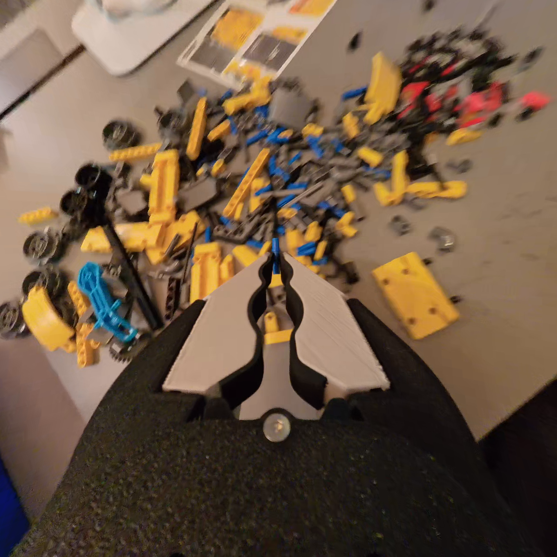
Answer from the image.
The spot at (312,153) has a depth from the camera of 21.5 centimeters.
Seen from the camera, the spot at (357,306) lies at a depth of 9.3 centimeters.
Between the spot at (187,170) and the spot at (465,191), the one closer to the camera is the spot at (465,191).
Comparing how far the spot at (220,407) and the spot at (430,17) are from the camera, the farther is the spot at (430,17).
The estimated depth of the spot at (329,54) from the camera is 23.5 centimeters.
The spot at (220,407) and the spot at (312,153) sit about 22.0 centimeters from each other.
